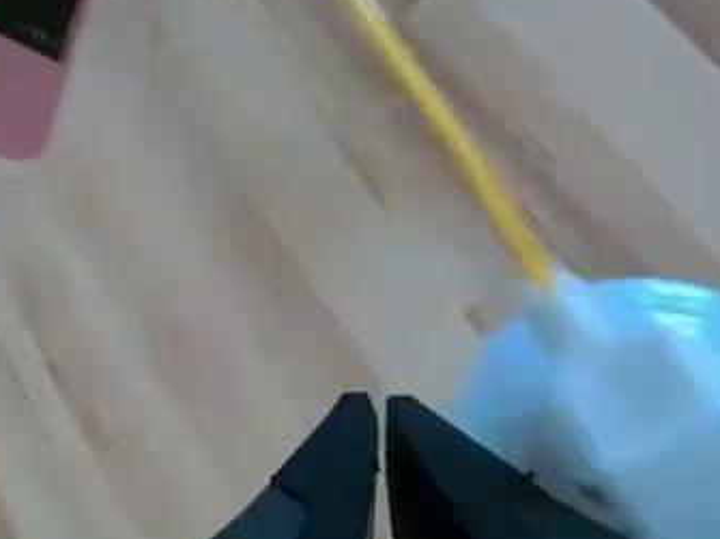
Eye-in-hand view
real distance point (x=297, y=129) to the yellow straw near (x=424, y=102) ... 58 mm
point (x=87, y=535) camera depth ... 310 mm
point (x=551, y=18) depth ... 298 mm
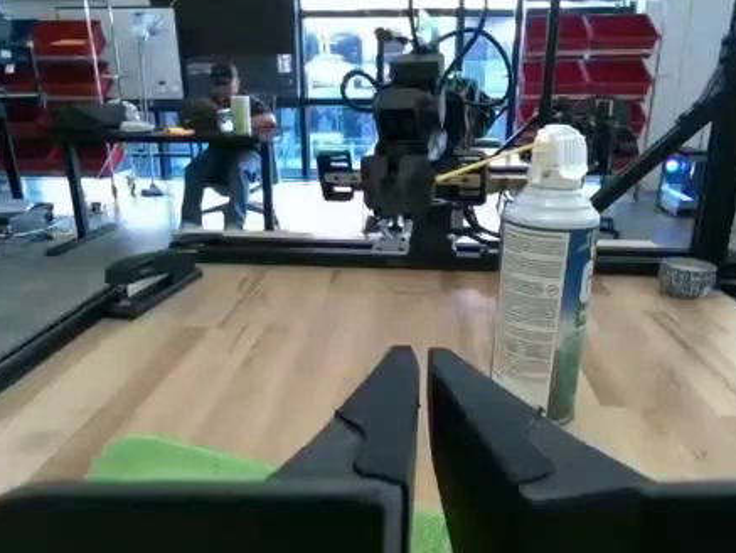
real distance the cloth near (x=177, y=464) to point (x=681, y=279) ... 575 mm
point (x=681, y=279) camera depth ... 628 mm
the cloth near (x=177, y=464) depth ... 337 mm
